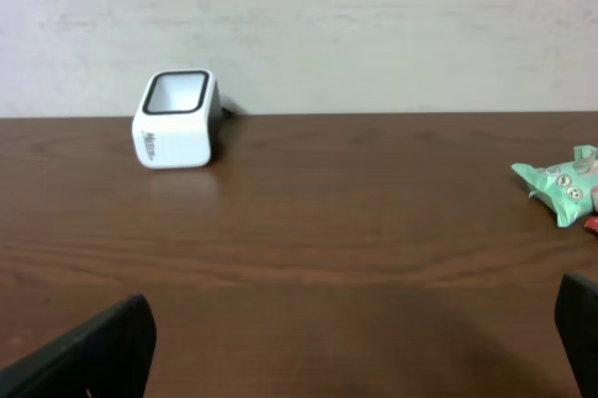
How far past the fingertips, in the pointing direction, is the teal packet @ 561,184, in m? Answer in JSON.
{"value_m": 0.273}
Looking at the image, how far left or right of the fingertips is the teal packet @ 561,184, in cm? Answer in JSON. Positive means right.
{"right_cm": 20.8}
